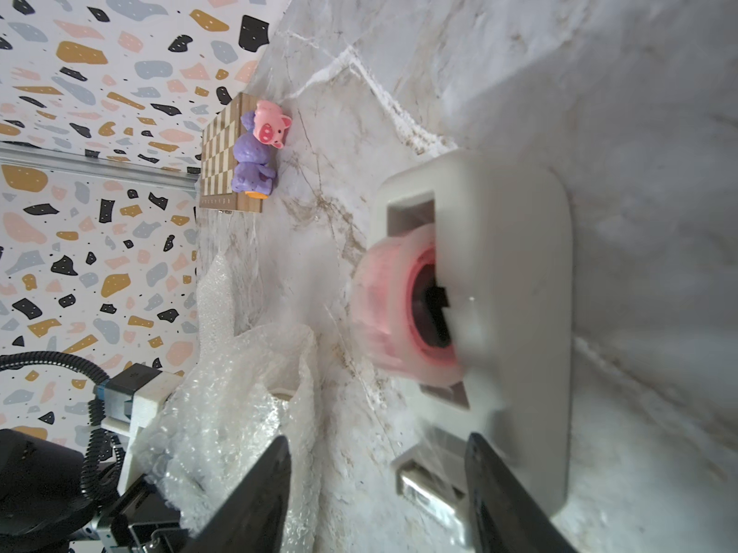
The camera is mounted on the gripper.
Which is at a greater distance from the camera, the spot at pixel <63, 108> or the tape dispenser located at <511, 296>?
the spot at pixel <63, 108>
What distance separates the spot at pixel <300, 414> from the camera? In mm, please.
approximately 203 mm
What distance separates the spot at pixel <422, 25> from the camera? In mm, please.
approximately 165 mm
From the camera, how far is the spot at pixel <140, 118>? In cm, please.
approximately 57.8 cm
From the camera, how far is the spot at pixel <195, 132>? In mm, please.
approximately 627 mm
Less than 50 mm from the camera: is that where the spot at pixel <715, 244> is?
no
